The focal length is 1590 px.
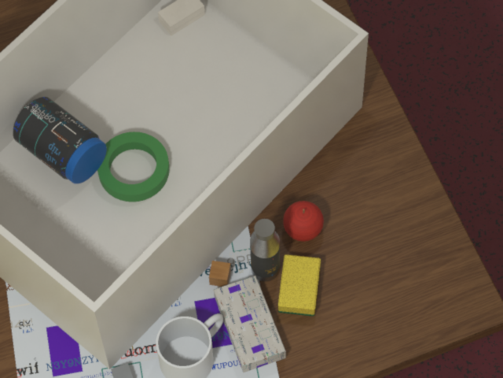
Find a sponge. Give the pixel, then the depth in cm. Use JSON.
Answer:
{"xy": [299, 285], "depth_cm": 242.9}

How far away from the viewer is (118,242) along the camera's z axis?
2494mm

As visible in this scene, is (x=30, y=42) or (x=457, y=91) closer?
(x=30, y=42)

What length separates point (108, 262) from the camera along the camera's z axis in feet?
8.13

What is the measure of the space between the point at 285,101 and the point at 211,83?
0.414 feet

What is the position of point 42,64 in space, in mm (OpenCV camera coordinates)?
(-329, -195, 2507)

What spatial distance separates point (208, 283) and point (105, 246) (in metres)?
0.17

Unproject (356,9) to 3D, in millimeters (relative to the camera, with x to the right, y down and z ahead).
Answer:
(225, -385, 3418)

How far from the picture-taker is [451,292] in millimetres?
2450

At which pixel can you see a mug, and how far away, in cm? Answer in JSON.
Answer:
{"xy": [187, 346], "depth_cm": 241.1}

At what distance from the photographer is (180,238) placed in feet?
7.54

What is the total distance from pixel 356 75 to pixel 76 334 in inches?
23.12

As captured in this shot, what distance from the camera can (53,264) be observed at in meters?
2.48

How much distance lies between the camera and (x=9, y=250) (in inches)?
90.34

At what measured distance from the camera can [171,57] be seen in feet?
8.69

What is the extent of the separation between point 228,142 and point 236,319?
320 mm

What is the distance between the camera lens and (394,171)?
8.363 feet

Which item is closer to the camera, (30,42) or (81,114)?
(30,42)
